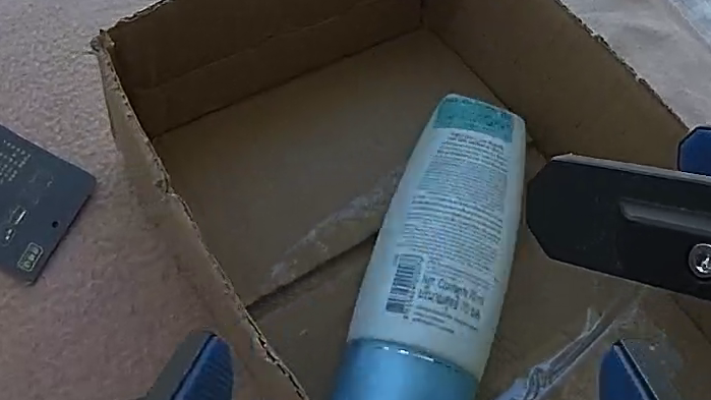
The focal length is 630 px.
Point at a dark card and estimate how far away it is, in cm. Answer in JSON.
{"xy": [8, 197], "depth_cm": 20.3}
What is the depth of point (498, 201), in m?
0.23
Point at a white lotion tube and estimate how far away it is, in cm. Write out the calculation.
Pixel: (443, 252)
Edge pixels: (371, 257), (503, 295)
Apparent size = √((503 - 371)² + (295 - 257)²) = 137 px
Physical size ≈ 4.6 cm
Distance = focal length × physical size / apparent size = 630 × 4.6 / 137 = 21.2 cm
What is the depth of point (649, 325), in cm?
24.5
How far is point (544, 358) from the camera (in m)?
0.23
